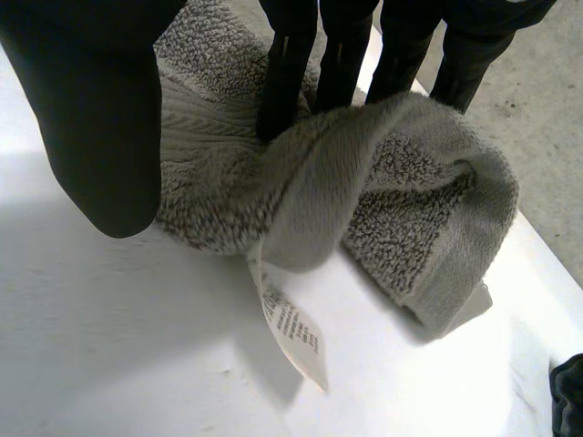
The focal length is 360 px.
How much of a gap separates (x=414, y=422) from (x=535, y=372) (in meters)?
0.152

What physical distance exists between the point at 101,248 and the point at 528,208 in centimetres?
58.8

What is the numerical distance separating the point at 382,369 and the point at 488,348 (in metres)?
0.108

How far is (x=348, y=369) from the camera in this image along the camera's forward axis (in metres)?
0.137

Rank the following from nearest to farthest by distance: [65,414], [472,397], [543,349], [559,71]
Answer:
[65,414], [472,397], [543,349], [559,71]

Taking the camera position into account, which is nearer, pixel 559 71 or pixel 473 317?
pixel 473 317

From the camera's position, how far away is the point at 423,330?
177 millimetres

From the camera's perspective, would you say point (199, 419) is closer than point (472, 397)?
Yes

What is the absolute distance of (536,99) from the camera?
19.55 inches

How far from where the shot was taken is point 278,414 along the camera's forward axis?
0.365 ft

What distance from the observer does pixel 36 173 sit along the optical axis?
11.2cm

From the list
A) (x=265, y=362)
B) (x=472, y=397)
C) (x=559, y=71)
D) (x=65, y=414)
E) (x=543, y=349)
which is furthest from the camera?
(x=559, y=71)

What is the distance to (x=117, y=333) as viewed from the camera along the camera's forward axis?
0.099 metres

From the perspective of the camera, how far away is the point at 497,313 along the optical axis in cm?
25.1

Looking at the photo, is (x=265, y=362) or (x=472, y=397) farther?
(x=472, y=397)

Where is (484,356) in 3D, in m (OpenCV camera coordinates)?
(0.114, 0.082, 0.207)

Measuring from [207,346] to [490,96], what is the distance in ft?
1.881

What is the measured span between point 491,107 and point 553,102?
7.5 cm

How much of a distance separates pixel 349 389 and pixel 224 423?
0.170ft

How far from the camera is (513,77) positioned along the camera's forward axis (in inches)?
19.96

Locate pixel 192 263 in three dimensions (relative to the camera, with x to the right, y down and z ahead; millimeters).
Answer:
(-33, 16, 122)

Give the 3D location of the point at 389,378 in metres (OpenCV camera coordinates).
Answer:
(0.042, 0.067, 0.148)

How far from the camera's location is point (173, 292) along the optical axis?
113 mm
